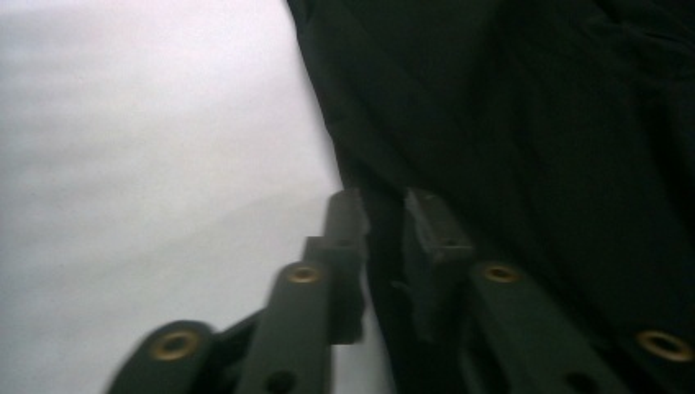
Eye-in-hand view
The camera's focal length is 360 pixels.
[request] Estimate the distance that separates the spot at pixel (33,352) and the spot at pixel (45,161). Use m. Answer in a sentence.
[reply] From the spot at pixel (33,352) to the spot at pixel (45,161) it is 0.065 metres.
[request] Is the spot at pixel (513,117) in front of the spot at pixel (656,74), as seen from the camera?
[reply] yes
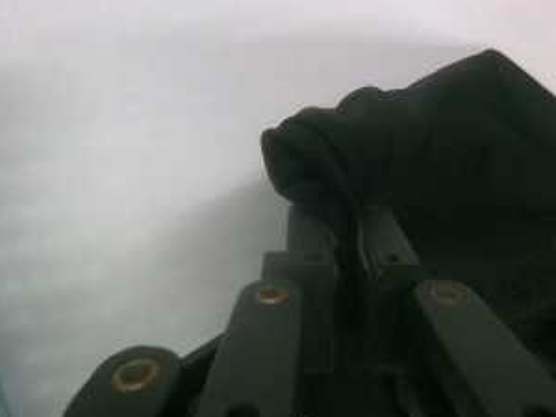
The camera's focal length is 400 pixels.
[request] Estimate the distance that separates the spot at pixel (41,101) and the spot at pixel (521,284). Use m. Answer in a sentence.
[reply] From the spot at pixel (41,101) to the spot at pixel (521,284) it is 0.214 metres.
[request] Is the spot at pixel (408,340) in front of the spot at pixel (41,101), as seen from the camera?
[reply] yes
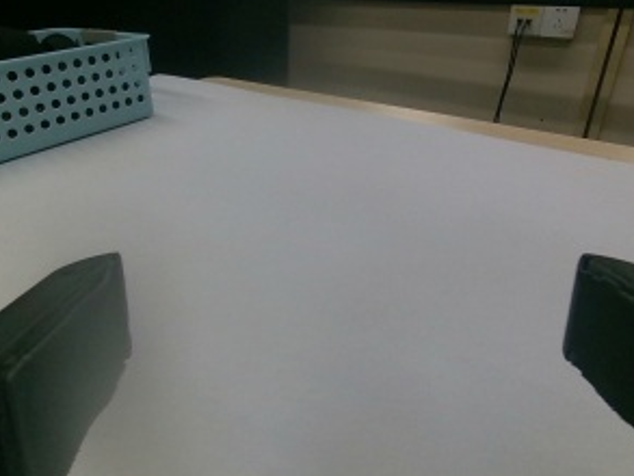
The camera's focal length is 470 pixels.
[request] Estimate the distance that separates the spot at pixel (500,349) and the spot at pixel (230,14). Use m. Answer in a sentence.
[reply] From the spot at pixel (500,349) to the spot at pixel (230,14) it is 1.239 metres.
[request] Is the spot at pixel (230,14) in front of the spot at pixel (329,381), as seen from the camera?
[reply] no
